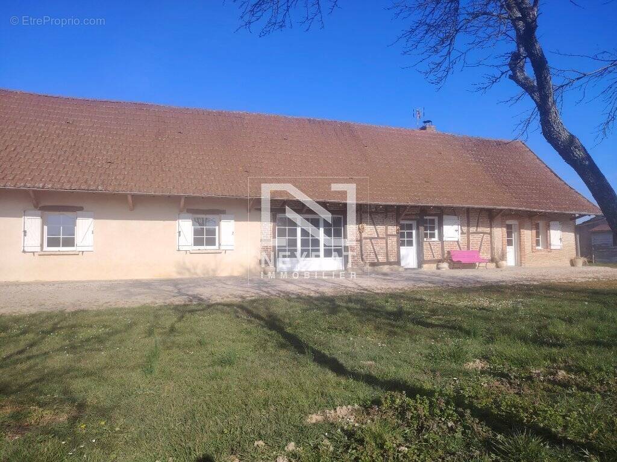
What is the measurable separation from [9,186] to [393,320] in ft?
31.8

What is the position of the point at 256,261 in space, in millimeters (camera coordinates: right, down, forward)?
(-1592, 929, 12664)

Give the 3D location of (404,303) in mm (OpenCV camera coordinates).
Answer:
(1687, 1282, 7324)

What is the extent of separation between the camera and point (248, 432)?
282 cm

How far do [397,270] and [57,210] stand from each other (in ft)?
33.1

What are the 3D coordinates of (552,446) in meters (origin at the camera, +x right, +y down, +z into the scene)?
(1.49, 1.32, 2.53)

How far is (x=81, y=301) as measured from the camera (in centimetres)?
786

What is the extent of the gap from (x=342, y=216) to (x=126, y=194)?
6.52 m

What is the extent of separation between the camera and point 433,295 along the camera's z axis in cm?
829

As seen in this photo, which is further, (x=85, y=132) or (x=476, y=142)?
(x=476, y=142)

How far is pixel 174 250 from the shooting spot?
473 inches

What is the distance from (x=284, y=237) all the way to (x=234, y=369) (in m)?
9.12

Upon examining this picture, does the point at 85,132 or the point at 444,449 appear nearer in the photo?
the point at 444,449

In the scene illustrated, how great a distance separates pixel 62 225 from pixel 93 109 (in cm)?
467

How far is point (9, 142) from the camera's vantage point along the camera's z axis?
11.4 meters

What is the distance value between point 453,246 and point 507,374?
11.3m

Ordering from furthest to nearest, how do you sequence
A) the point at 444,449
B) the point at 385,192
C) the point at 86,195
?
1. the point at 385,192
2. the point at 86,195
3. the point at 444,449

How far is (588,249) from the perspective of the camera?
75.9 ft

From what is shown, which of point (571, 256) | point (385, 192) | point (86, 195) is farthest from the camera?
point (571, 256)

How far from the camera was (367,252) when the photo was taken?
13.6 m

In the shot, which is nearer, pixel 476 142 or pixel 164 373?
pixel 164 373

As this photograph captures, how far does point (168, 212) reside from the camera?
471 inches

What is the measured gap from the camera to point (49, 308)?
7145mm
